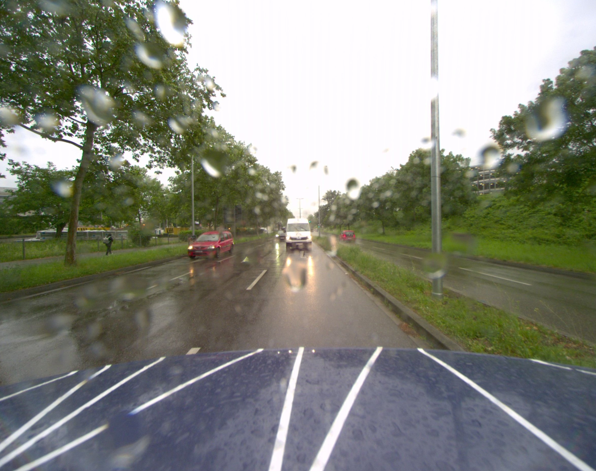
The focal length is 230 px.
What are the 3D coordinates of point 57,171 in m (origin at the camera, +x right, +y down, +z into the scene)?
(-23.91, -6.39, 23.33)

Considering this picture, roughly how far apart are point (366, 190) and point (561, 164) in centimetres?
2838

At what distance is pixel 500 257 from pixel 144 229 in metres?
31.1

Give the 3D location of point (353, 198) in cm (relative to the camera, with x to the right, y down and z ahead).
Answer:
(1332, -884, 5500)

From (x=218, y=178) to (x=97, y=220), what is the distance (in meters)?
14.5

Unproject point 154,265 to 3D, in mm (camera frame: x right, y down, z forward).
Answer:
(-7205, 1522, 11804)

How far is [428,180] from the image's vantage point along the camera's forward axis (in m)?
21.6

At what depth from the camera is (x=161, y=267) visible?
12.3 metres

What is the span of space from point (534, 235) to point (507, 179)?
25.6 feet

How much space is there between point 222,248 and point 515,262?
1539 cm

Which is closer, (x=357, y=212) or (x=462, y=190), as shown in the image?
(x=462, y=190)

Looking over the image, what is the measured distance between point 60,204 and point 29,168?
18.2 ft

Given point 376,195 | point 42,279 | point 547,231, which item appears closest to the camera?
point 42,279

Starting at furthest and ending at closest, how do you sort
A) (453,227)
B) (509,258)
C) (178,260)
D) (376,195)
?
(376,195) → (453,227) → (178,260) → (509,258)

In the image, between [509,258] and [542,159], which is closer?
[542,159]

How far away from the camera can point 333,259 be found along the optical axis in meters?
11.8

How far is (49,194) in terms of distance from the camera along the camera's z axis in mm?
23787

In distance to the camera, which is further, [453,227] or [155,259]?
[453,227]

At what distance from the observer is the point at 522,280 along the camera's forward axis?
1023 cm

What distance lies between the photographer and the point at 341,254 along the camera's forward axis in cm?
1117

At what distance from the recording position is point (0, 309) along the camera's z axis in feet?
18.7

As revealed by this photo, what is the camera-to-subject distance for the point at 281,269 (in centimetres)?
971

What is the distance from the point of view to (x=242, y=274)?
8.93 meters
